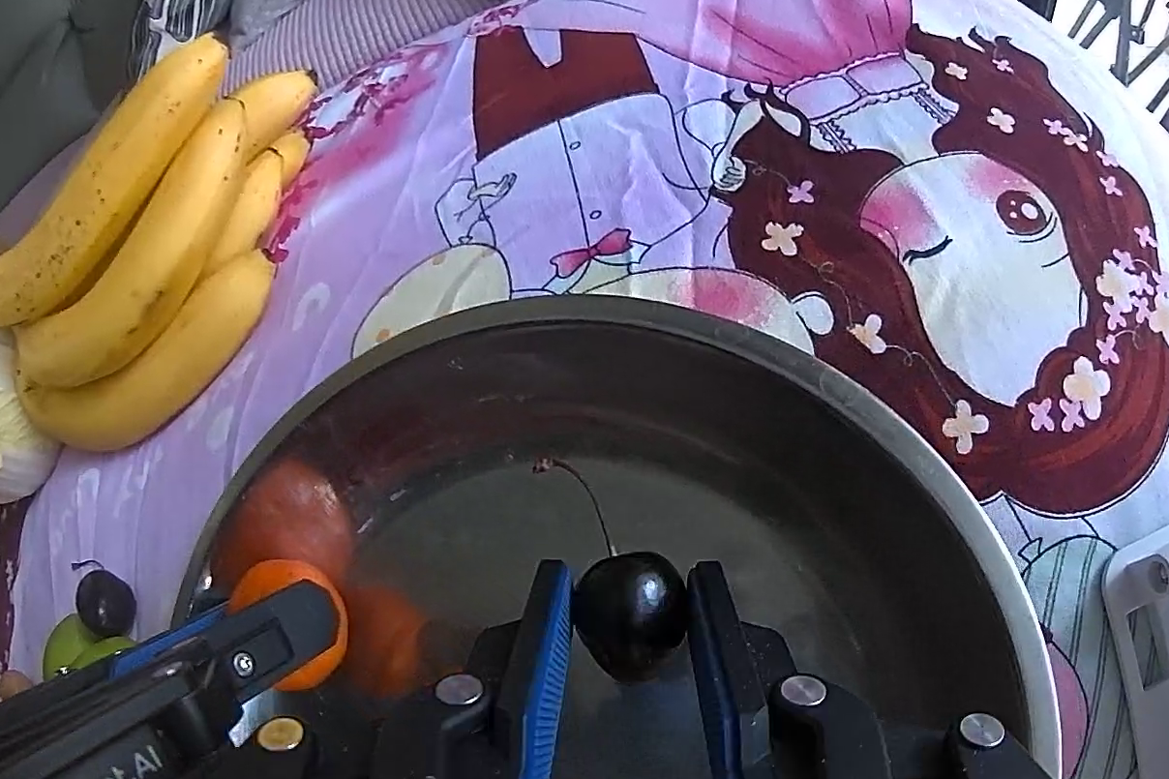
### For a 4 cm opening, is the dark cherry narrow enough? Reply YES or NO.
YES.

### how far the basin seen at (806, 359) from the dark cherry seen at (634, 611)
6.4 cm.

### Let me know the depth of the dark cherry.
11.2 cm.

